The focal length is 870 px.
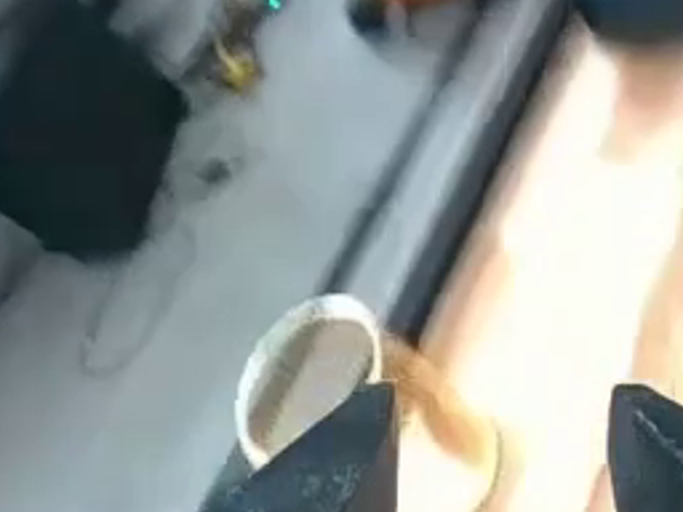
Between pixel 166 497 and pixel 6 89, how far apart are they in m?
1.127

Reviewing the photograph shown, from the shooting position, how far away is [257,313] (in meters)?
2.047

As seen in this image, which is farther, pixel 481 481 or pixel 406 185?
pixel 406 185

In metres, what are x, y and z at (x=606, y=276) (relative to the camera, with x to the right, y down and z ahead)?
(0.139, 0.010, 0.441)

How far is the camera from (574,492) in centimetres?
38.7

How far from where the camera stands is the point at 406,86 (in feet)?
7.065

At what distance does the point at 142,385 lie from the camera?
2184mm

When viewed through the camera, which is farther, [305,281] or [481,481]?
[305,281]

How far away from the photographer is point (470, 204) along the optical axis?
20.44 inches

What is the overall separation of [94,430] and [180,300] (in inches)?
15.15

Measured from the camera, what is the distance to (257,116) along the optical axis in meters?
2.535

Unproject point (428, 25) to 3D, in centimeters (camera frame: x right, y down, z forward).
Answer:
(22.9, -59.6, 223.3)

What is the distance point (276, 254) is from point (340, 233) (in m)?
0.198

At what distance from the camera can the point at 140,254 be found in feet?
8.296

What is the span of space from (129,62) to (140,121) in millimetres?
182

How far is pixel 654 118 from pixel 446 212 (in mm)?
132

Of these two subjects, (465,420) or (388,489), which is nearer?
(388,489)

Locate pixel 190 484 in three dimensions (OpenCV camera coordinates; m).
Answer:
(-0.318, 0.489, 1.882)

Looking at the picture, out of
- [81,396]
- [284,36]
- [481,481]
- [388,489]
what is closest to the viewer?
[388,489]

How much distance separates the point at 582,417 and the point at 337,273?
1533 mm

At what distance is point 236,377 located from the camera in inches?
77.65

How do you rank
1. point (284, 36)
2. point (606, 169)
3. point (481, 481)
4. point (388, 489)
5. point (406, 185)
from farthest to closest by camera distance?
1. point (284, 36)
2. point (406, 185)
3. point (606, 169)
4. point (481, 481)
5. point (388, 489)

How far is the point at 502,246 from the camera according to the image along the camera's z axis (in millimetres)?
499
